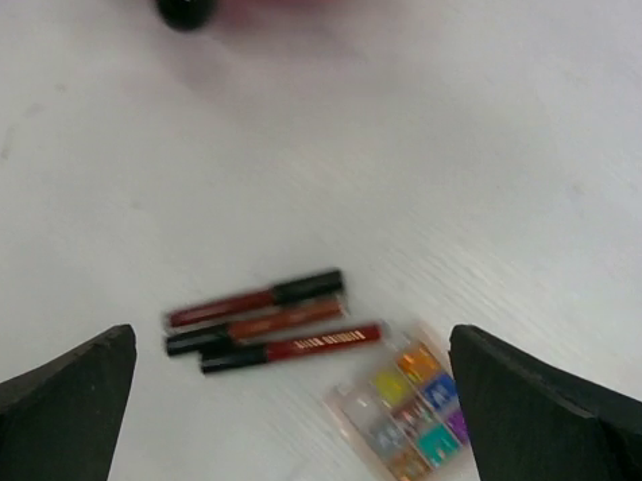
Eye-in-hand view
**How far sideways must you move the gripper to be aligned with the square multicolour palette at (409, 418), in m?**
0.061 meters right

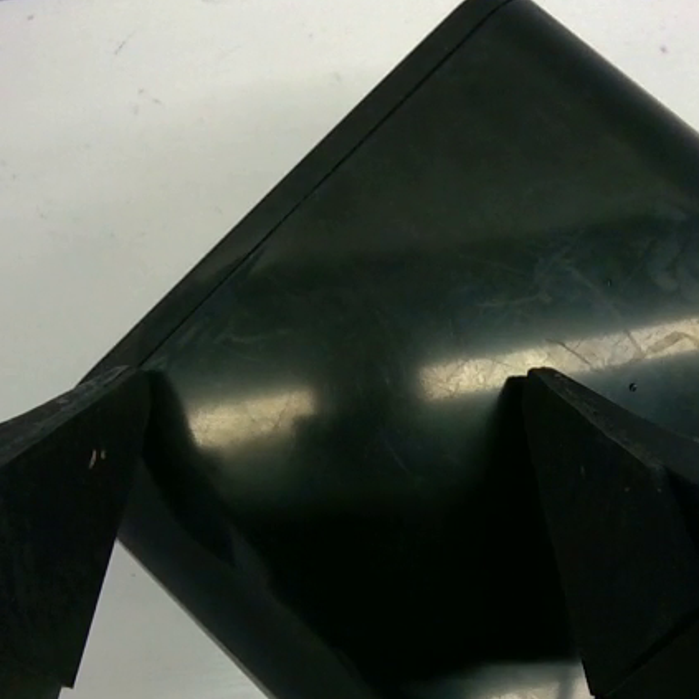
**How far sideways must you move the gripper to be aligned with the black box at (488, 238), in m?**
0.038 meters right

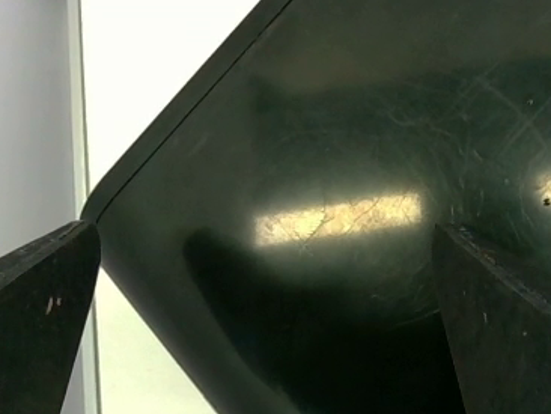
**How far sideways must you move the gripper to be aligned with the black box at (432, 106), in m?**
0.045 meters right

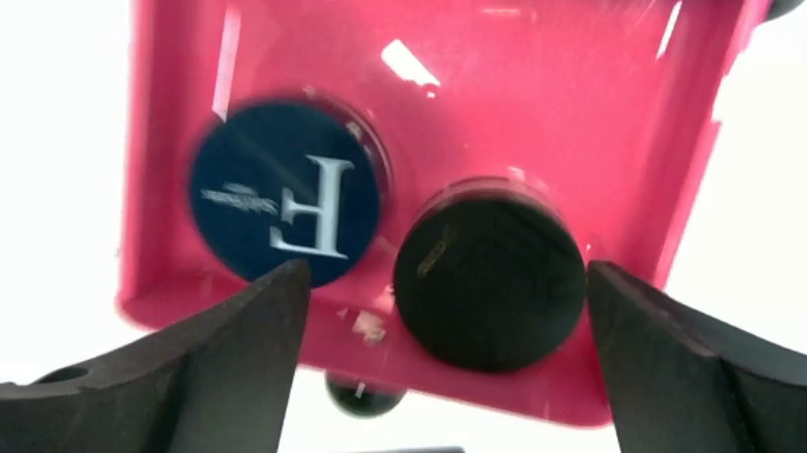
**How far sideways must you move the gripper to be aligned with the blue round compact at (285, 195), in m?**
0.049 meters left

